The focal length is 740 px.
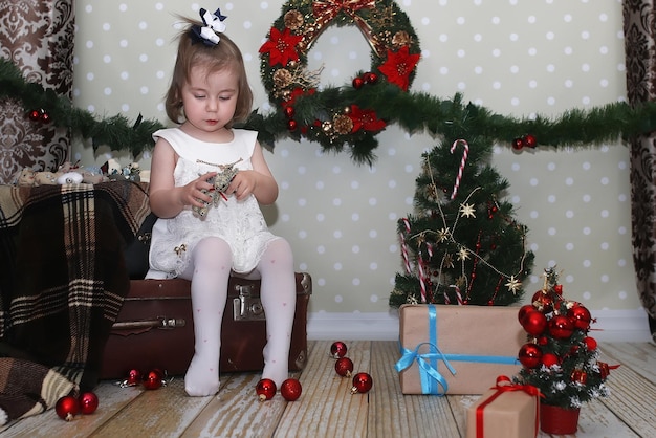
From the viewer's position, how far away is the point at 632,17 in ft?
8.47

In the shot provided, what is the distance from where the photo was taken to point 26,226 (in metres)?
1.93

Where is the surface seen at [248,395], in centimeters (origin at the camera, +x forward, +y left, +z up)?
(184, 20, -44)

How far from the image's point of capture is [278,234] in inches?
107

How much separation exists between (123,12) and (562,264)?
186 centimetres

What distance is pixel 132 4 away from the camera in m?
2.74

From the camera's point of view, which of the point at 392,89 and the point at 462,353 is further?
the point at 392,89

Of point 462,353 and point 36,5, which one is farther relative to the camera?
point 36,5

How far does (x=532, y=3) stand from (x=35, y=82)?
5.82ft

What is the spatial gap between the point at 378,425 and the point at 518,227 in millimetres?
1048

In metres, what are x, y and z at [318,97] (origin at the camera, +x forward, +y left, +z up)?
(2.49, 0.03, 0.41)

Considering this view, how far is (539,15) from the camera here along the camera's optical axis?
8.82 ft

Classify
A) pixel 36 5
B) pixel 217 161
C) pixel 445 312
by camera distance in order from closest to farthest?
pixel 445 312, pixel 217 161, pixel 36 5

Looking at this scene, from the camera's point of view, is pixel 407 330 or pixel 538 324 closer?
pixel 538 324

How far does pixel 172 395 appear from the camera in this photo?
183cm

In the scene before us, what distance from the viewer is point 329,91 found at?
251 cm

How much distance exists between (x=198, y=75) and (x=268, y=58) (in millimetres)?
554

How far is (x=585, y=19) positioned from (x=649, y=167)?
0.60 meters

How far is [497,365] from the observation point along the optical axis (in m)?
1.80

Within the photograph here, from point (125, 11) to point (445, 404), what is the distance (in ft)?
6.15

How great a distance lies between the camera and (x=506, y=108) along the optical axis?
2.69 metres

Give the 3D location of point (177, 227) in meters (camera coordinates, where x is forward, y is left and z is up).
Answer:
(2.12, 0.43, -0.03)

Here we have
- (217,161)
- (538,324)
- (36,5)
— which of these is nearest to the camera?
(538,324)
